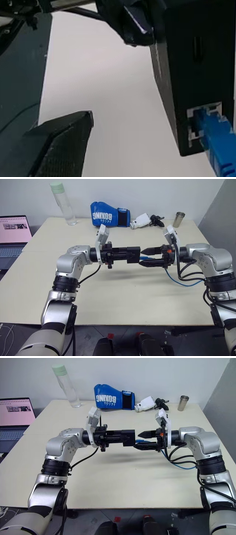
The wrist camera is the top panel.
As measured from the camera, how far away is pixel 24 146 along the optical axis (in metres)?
0.078

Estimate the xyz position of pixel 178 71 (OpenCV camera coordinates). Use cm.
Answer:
(2.1, -0.6, 11.7)

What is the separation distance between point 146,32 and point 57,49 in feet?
1.298

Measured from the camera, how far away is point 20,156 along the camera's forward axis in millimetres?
75

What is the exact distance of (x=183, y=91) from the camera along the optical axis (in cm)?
12.3

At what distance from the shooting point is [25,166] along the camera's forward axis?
70mm

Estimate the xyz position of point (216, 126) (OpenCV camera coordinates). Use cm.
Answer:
(3.5, 1.4, 12.0)

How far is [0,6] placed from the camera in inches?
10.66

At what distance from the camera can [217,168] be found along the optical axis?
0.112 metres

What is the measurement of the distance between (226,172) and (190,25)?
0.047 meters

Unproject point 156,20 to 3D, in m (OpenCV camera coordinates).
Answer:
(0.013, -0.023, 0.115)

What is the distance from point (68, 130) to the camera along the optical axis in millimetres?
86

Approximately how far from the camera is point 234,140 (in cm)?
11.3

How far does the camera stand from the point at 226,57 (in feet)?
0.377
